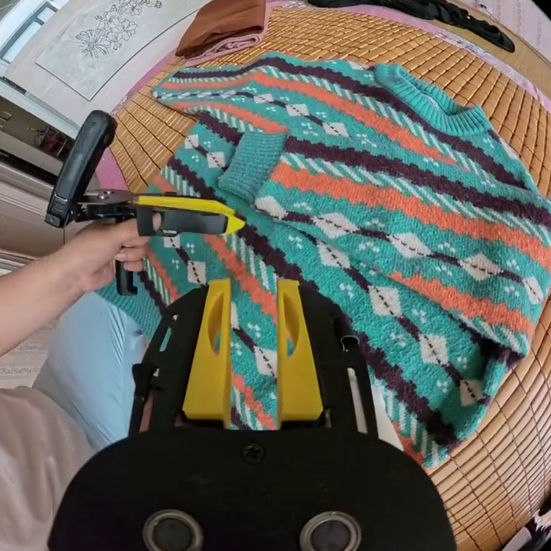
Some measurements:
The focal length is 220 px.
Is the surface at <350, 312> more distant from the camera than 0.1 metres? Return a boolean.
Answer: True
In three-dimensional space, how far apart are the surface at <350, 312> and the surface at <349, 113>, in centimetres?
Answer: Approximately 26.0 centimetres
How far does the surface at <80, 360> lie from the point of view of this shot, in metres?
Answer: Approximately 0.255 metres
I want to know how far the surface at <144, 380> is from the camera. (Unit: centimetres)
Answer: Approximately 6.1 centimetres
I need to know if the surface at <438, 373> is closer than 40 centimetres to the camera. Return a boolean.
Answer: True
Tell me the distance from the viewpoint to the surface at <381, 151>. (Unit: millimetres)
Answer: Approximately 221 millimetres
